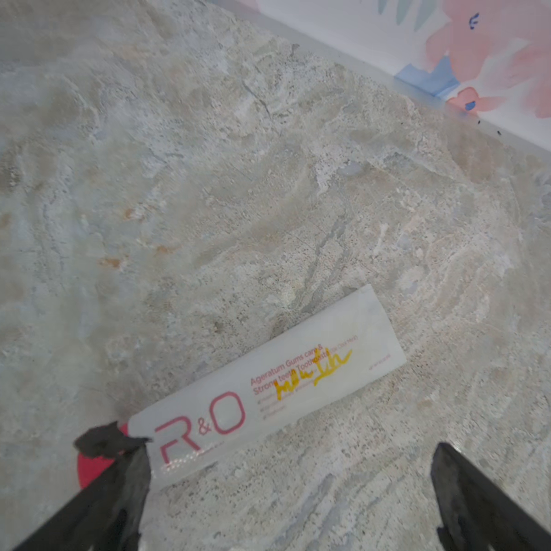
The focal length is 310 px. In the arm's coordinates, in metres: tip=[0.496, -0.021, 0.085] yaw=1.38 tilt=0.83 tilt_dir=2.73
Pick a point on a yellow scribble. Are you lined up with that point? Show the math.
Yellow scribble: pixel (312, 377)
Where the gripper would land, going straight down: (270, 432)
Gap right in the image: about 0.021 m
Gap up in the image: about 0.022 m
Image right, in the arm's axes = (cos(yaw), sin(yaw)) = (cos(1.38), sin(1.38)) = (0.190, 0.982)
Image up, in the arm's axes = (-sin(yaw), cos(yaw)) = (-0.982, 0.190)
Move = gap right * image right + gap up * image up = 0.021 * (0.190, 0.982) + 0.022 * (-0.982, 0.190) = (-0.018, 0.025) m
Goal = tip + move = (0.496, -0.021) + (-0.018, 0.025) = (0.478, 0.004) m
Distance to move = sqrt((-0.018)^2 + 0.025^2) = 0.031 m
Lined up (within 0.02 m)? 0.031 >= 0.02, so no
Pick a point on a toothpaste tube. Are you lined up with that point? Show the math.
Toothpaste tube: pixel (269, 386)
Where the gripper would land, going straight down: (270, 432)
Gap right in the image: about 0.000 m
Gap up in the image: about 0.018 m
Image right, in the arm's axes = (cos(yaw), sin(yaw)) = (cos(1.38), sin(1.38)) = (0.190, 0.982)
Image up, in the arm's axes = (-sin(yaw), cos(yaw)) = (-0.982, 0.190)
Move = gap right * image right + gap up * image up = 0.000 * (0.190, 0.982) + 0.018 * (-0.982, 0.190) = (-0.018, 0.003) m
Goal = tip + move = (0.496, -0.021) + (-0.018, 0.003) = (0.478, -0.018) m
Distance to move = sqrt((-0.018)^2 + 0.003^2) = 0.018 m
Lined up (within 0.02 m)? 0.018 < 0.02, so yes
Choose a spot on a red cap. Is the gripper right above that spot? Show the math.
Red cap: pixel (84, 470)
Where the gripper would land, going straight down: (270, 432)
Gap right in the image: about -0.070 m
Gap up in the image: about -0.010 m
Image right, in the arm's axes = (cos(yaw), sin(yaw)) = (cos(1.38), sin(1.38)) = (0.190, 0.982)
Image up, in the arm's axes = (-sin(yaw), cos(yaw)) = (-0.982, 0.190)
Move = gap right * image right + gap up * image up = -0.070 * (0.190, 0.982) + (-0.010) * (-0.982, 0.190) = (-0.003, -0.071) m
Goal = tip + move = (0.496, -0.021) + (-0.003, -0.071) = (0.493, -0.092) m
Distance to move = sqrt((-0.003)^2 + (-0.071)^2) = 0.071 m
Lined up (within 0.02 m)? 0.071 >= 0.02, so no
